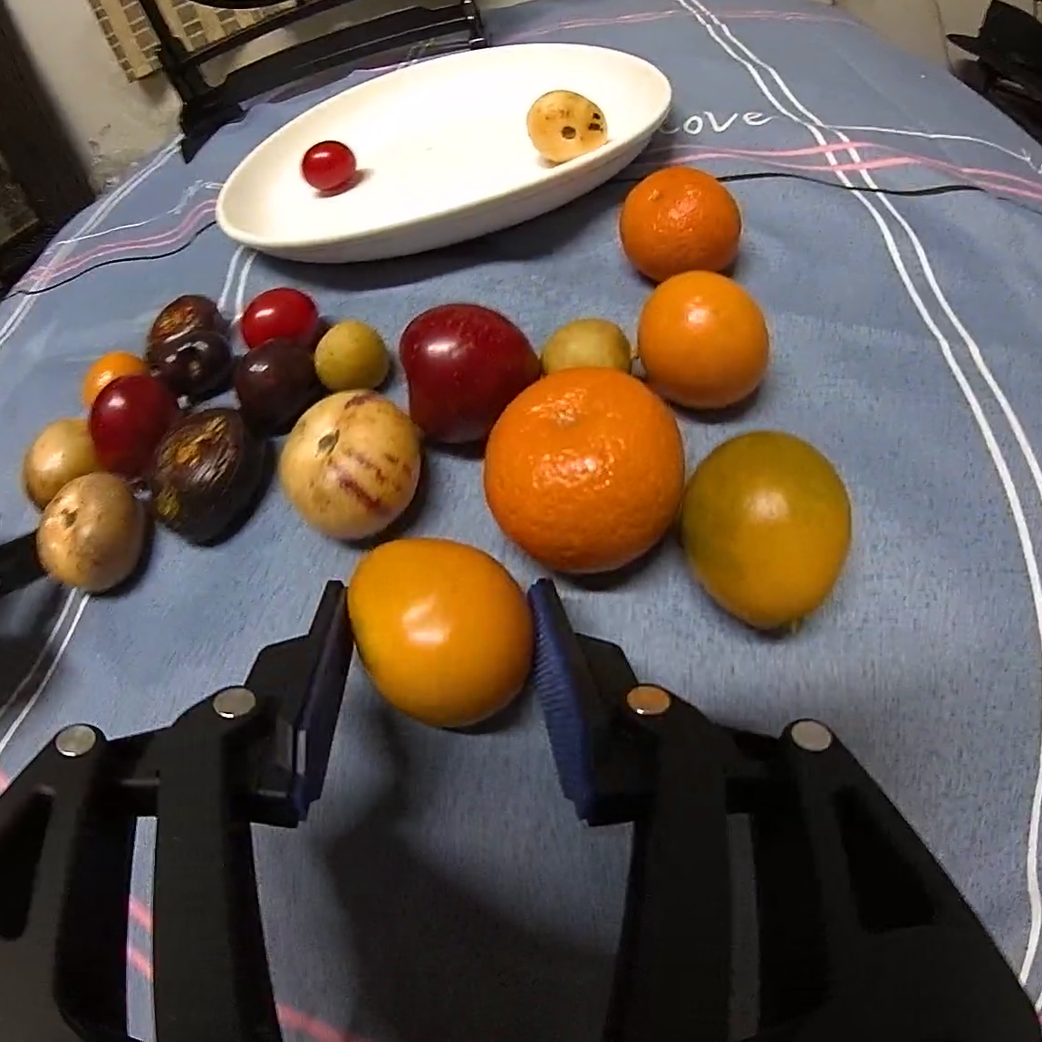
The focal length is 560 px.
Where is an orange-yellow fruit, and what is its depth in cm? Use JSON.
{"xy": [584, 455], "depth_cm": 10.7}
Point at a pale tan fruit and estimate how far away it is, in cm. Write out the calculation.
Location: (352, 455)
Edges: (301, 514), (403, 413)
Apparent span = √((403 - 301)² + (514 - 413)²) = 144 px
Real span ≈ 3.7 cm
Depth = focal length × real span / apparent span = 560 × 3.7 / 144 = 14.4 cm
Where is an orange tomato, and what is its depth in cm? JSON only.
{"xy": [438, 614], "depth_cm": 9.7}
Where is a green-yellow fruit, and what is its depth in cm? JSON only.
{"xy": [352, 361], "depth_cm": 17.7}
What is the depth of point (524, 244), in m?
0.214
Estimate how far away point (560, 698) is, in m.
0.083
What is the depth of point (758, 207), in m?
0.187
